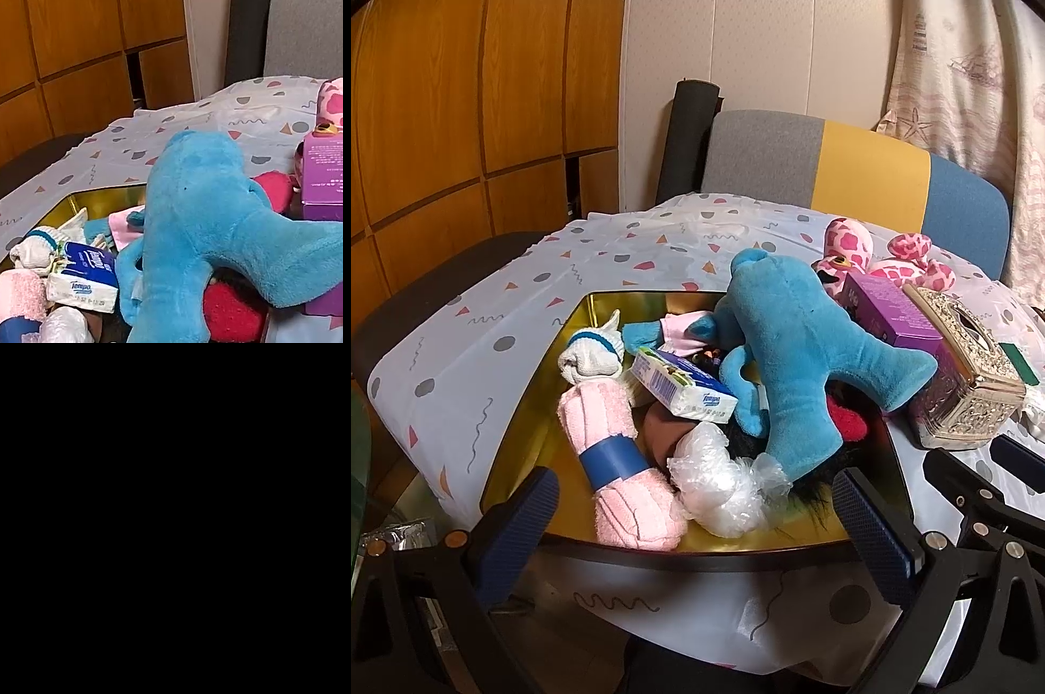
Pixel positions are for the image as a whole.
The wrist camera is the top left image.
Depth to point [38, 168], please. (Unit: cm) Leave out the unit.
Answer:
77.6
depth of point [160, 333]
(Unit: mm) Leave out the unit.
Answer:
193
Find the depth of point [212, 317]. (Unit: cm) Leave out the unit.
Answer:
20.6
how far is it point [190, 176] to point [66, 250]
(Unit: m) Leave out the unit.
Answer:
0.114
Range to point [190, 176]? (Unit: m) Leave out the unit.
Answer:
0.251
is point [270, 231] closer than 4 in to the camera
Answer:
no
